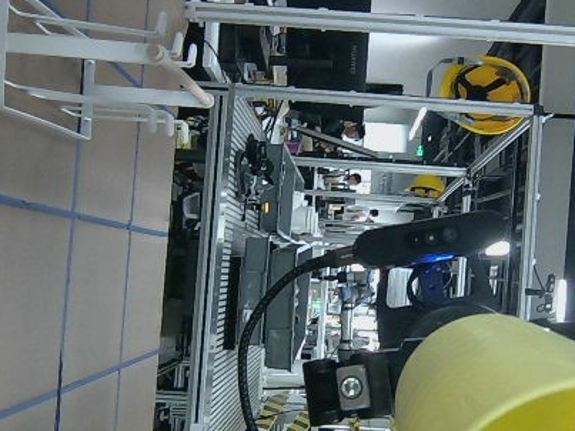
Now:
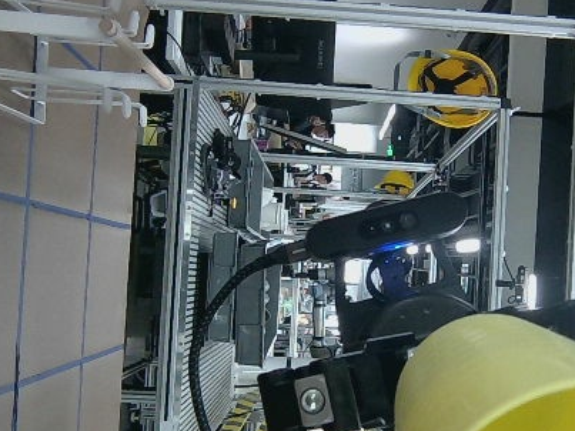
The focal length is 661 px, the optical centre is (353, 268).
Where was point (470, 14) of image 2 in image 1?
[503, 25]
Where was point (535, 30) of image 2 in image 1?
[569, 40]
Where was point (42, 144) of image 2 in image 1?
[87, 159]
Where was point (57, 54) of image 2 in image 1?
[103, 73]
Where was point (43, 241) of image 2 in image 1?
[86, 252]
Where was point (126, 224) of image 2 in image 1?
[163, 232]
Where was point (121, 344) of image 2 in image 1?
[157, 350]
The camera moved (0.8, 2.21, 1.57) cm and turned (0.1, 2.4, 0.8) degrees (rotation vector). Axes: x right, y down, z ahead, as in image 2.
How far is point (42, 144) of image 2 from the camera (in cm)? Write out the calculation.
Same point in image 1: (87, 159)
Lens distortion: small
With the camera's turn undone = (87, 159) rotated by (-0.1, -2.4, -0.8) degrees = (53, 162)
Shift in y = 162 - 144 = 18 px
Pixels from centre = 162 - 268 = -106 px
Depth = (focal length * move down - pixels from centre * move ahead) / shift = (661 * 2.21 - (-106) * 1.57) / 18 = (1460.81 - (-166.42)) / 18 = 1627.23 / 18 = 90.4 cm
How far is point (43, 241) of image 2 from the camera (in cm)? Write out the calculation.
Same point in image 1: (86, 252)
Lens distortion: small
With the camera's turn undone = (86, 252) rotated by (-0.1, -2.4, -0.8) degrees = (53, 257)
Shift in y = 257 - 241 = 16 px
Pixels from centre = 257 - 268 = -11 px
Depth = (focal length * move down - pixels from centre * move ahead) / shift = (661 * 2.21 - (-11) * 1.57) / 16 = (1460.81 - (-17.27)) / 16 = 1478.08 / 16 = 92.4 cm
